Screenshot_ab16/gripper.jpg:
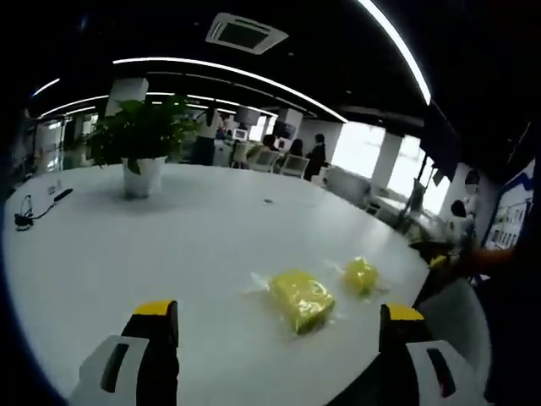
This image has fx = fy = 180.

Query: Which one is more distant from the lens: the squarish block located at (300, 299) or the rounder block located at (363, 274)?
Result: the rounder block
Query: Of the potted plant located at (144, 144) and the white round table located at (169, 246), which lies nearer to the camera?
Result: the white round table
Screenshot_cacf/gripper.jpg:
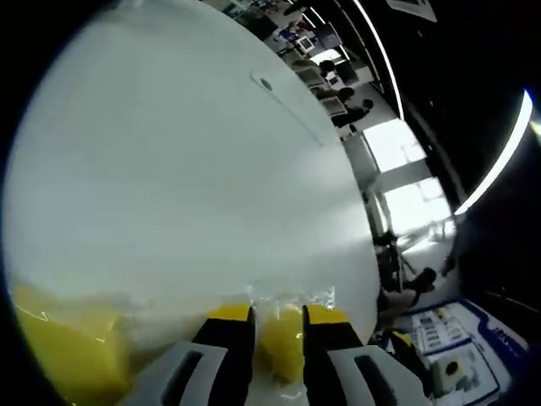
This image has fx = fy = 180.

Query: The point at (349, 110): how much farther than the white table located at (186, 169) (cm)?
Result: 259.8 cm
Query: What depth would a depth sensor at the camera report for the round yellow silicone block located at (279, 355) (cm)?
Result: 11.1 cm
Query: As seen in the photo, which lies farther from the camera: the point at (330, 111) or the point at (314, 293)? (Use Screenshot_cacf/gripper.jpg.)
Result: the point at (330, 111)
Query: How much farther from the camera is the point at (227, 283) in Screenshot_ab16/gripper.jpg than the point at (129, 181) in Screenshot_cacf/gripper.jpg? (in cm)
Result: 18.9 cm
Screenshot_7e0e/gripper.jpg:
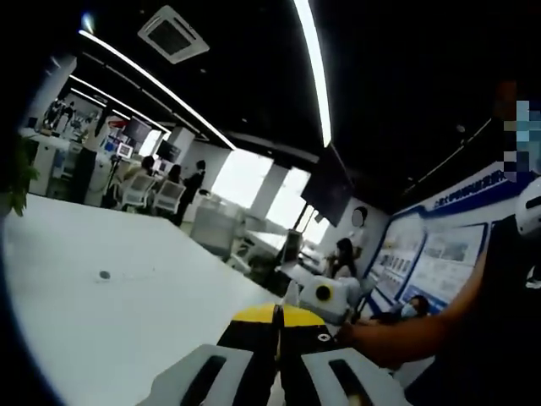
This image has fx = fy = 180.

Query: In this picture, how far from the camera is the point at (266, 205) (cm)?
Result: 526.0 cm
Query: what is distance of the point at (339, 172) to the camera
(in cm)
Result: 107.0 cm
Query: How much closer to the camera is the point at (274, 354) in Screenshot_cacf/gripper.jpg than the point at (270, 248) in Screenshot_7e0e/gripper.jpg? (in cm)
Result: 213.9 cm
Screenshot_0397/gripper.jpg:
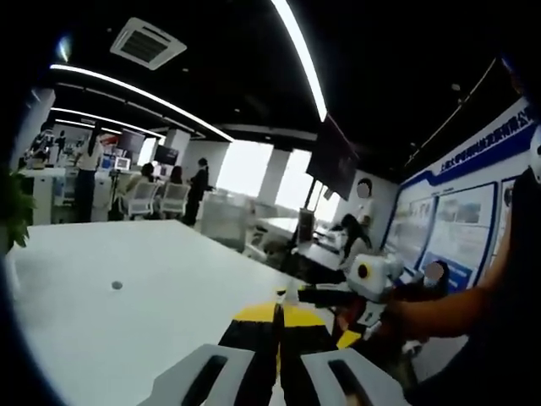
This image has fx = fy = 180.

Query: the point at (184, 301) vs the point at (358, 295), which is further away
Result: the point at (184, 301)
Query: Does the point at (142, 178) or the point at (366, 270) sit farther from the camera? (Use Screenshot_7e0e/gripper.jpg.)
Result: the point at (366, 270)
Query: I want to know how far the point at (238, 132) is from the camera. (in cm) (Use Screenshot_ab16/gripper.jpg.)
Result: 324.1 cm
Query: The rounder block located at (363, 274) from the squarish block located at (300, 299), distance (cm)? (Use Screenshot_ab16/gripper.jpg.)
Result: 17.7 cm
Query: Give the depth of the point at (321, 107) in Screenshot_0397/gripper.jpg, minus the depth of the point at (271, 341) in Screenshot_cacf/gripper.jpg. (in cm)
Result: 194.0 cm
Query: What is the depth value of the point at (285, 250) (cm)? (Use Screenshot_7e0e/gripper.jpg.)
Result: 104.8 cm
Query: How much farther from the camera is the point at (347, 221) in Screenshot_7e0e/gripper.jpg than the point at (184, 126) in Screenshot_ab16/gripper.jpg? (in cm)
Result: 401.2 cm
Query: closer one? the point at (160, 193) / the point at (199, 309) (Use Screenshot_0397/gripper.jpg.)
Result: the point at (199, 309)
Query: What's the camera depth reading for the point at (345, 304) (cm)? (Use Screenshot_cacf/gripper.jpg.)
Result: 29.1 cm
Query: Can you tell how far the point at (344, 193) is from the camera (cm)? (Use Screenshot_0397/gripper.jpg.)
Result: 121.0 cm
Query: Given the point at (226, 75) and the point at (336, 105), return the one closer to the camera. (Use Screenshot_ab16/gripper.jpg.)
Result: the point at (226, 75)
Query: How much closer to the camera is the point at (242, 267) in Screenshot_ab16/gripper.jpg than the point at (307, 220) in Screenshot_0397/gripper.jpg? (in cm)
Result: 78.9 cm
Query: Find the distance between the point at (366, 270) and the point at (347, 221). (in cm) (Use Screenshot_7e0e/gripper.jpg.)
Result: 137.7 cm
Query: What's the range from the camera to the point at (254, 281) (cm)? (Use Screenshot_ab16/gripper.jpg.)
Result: 29.7 cm
